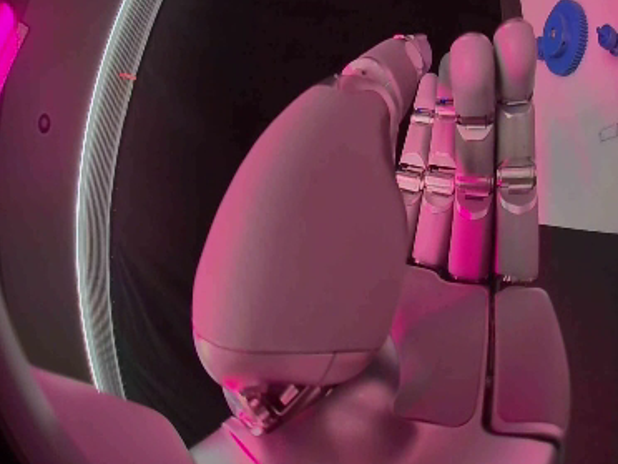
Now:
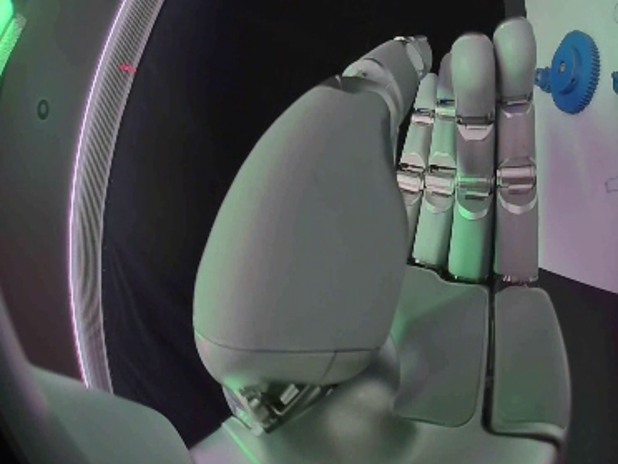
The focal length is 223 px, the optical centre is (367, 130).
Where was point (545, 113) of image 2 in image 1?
[540, 80]
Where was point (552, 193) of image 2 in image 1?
[548, 153]
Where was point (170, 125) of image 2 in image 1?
[172, 127]
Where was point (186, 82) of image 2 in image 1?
[187, 83]
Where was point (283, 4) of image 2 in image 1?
out of view
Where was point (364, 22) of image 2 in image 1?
[361, 11]
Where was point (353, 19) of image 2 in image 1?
[350, 9]
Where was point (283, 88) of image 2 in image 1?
[284, 81]
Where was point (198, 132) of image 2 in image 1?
[201, 131]
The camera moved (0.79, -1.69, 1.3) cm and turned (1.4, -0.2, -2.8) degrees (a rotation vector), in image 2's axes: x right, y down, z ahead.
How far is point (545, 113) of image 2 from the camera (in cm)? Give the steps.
Same point in image 1: (540, 80)
Lens distortion: too large to triangulate
Estimated depth ≈ 20.1 cm
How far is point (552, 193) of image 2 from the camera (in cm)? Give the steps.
Same point in image 1: (548, 153)
Lens distortion: too large to triangulate
Estimated depth ≈ 17.2 cm
